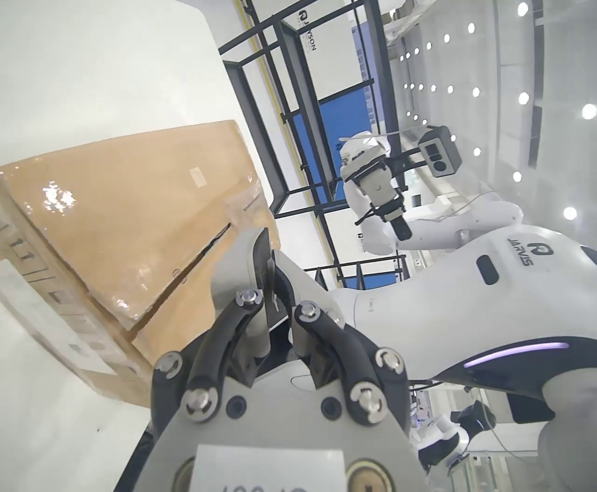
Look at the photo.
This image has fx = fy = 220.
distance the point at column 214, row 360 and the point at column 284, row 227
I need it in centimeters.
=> ~251.0 centimeters
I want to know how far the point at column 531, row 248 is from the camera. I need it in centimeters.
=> ~32.6 centimeters
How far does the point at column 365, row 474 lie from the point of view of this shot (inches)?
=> ~1.8 inches
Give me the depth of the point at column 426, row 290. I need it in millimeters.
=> ~440 millimeters
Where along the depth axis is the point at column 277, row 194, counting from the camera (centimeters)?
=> ~141.1 centimeters
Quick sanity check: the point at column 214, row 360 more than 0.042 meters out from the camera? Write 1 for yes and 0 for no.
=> 1
